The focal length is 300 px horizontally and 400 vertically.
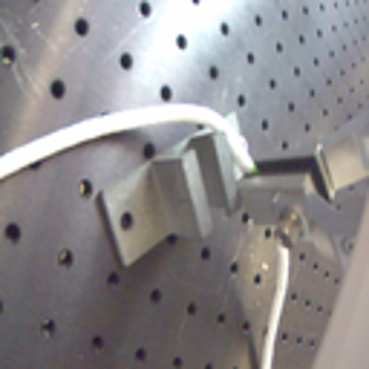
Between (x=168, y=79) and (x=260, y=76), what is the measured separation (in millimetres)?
74

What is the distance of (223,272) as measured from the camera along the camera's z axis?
0.180m

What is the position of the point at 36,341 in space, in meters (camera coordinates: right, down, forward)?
(-0.067, 0.051, 0.116)

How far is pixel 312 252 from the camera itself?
0.242m

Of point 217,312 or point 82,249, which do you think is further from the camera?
point 217,312

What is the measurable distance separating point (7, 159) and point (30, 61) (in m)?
0.033

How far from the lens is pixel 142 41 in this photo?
14.4 cm

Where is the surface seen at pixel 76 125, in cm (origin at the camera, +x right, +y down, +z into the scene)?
(-4.7, -1.9, 12.1)

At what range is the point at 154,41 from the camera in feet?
0.484

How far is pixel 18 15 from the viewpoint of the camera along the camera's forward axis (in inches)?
4.24

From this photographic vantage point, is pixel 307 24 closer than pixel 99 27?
No

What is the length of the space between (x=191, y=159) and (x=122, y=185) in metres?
0.033

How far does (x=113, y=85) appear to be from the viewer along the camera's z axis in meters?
0.136

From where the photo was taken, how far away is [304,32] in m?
0.229

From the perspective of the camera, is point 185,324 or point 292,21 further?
point 292,21

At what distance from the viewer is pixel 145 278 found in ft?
0.487

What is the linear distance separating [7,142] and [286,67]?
19.0cm
